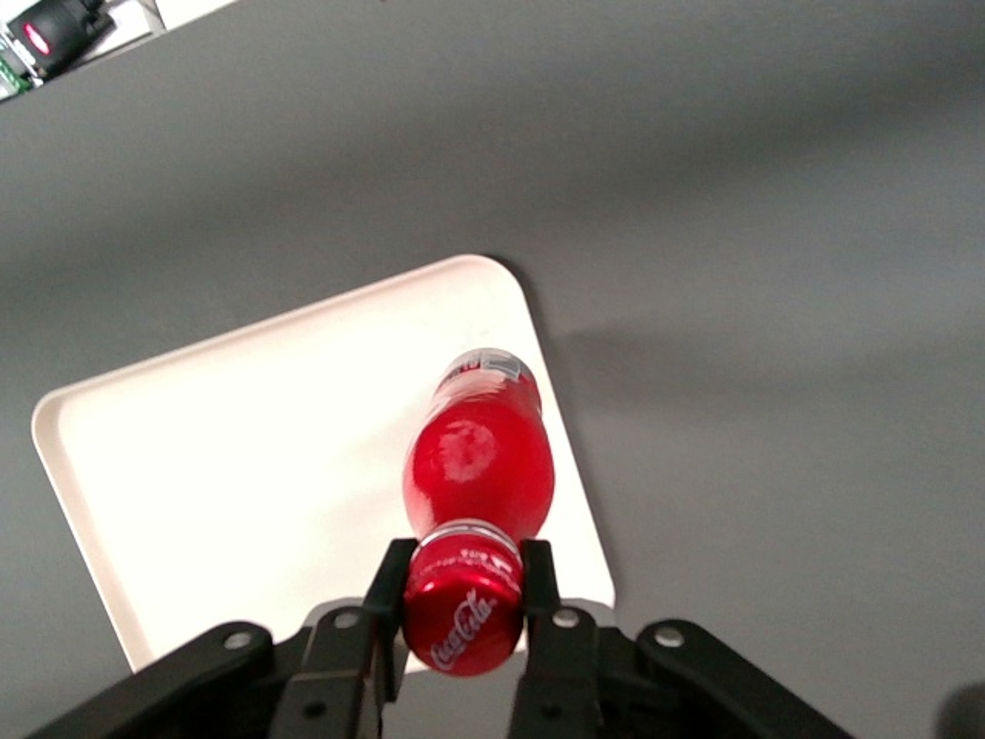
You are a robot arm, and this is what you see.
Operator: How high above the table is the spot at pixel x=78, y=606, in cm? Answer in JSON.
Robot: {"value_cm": 0.0}
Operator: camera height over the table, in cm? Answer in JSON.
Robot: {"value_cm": 37.1}
